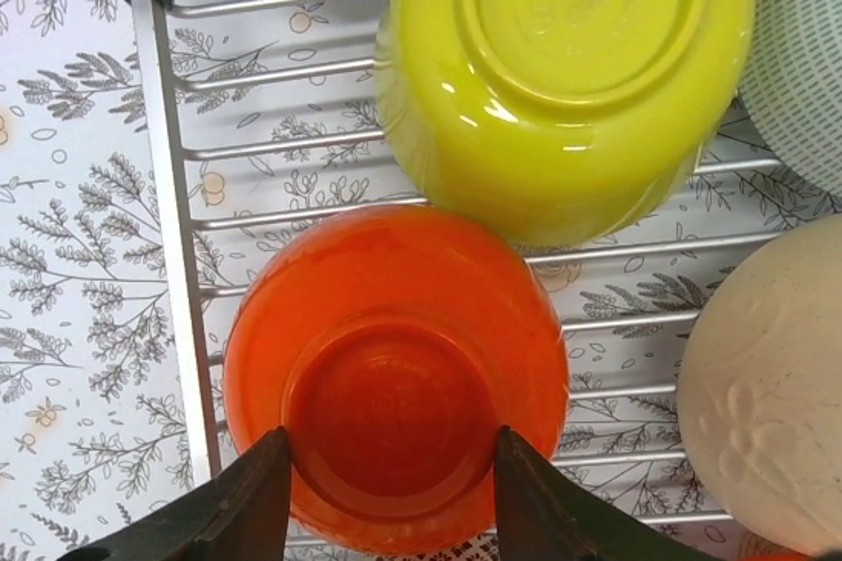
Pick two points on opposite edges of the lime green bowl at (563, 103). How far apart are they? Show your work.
True span ≈ 9.5 cm
Edge pixels: (381, 121), (720, 121)
Span in pixels = 720 - 381 = 339 px
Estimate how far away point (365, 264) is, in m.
0.153
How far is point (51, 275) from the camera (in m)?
0.263
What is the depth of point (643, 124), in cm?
14.7
